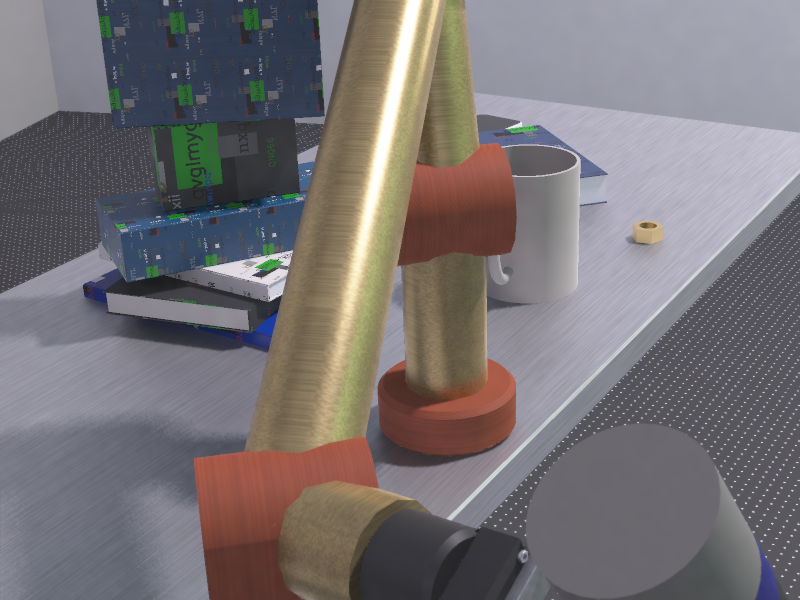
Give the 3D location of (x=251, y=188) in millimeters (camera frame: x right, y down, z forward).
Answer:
(-127, -95, 1084)

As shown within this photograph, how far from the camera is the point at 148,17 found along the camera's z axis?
100.7cm

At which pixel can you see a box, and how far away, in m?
[223,162], 1.067 m

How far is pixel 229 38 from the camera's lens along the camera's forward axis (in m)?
1.019

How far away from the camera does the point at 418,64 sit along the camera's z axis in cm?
74.2

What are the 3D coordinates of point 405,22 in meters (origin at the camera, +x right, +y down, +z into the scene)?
(0.003, -0.165, 0.750)

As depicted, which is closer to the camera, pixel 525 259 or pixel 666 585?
pixel 666 585

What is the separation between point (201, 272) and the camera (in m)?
1.067

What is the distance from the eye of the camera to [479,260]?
2.757 ft

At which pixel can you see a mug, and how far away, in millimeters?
(540,227), 1065 millimeters

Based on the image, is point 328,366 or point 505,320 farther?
point 505,320

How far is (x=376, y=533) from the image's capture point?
535 mm

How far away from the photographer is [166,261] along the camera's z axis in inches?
41.37

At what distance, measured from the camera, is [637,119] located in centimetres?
158.7

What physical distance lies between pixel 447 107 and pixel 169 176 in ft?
1.092

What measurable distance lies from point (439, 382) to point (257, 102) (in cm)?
31.7

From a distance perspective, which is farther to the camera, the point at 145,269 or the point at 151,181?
the point at 151,181

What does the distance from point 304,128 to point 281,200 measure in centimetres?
349.1

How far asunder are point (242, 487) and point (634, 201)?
831 millimetres
